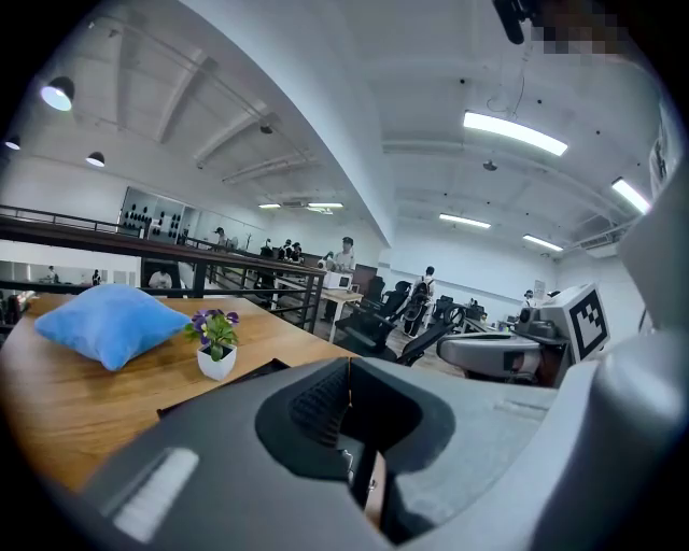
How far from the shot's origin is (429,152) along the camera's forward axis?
6.953 feet

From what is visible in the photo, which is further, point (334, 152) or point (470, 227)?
point (470, 227)

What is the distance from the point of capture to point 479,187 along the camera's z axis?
2.54 metres

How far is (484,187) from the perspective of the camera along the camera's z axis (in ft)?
8.06

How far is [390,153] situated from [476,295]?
4088mm

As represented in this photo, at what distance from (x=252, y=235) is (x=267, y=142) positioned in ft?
11.69

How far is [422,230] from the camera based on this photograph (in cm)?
441.8

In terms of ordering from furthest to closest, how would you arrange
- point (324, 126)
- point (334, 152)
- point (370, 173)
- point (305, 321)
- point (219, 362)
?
1. point (370, 173)
2. point (305, 321)
3. point (334, 152)
4. point (324, 126)
5. point (219, 362)

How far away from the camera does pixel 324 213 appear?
5006 mm

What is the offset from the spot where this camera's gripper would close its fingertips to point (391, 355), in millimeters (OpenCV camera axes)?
(388, 637, 1204)

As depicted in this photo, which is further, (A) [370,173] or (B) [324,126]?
(A) [370,173]

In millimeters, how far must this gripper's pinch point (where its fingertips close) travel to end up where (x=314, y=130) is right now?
1613

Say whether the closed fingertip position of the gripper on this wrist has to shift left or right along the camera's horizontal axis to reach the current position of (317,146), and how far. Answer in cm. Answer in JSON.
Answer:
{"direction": "left", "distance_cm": 28.0}

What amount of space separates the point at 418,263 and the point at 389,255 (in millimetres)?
894

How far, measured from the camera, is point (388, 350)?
55.74 inches

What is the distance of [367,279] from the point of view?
5.18 metres

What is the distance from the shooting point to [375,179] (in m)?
2.45

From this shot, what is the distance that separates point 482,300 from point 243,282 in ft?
18.30

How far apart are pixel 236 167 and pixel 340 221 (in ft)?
12.74

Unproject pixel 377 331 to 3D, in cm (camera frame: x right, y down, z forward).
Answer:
(33.2, 58.5, 165.6)

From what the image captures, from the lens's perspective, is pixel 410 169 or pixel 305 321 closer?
pixel 305 321

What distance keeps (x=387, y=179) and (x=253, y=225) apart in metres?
5.12

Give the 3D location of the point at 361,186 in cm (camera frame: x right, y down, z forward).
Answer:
(20.8, -124.5, 206.1)

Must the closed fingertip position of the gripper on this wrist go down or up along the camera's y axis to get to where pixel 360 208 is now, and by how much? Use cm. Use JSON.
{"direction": "up", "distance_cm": 118.1}

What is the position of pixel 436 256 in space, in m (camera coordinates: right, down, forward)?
(2.556, -0.576, 4.229)

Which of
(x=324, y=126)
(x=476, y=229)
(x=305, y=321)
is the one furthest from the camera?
(x=476, y=229)

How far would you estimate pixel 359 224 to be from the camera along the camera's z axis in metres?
5.11
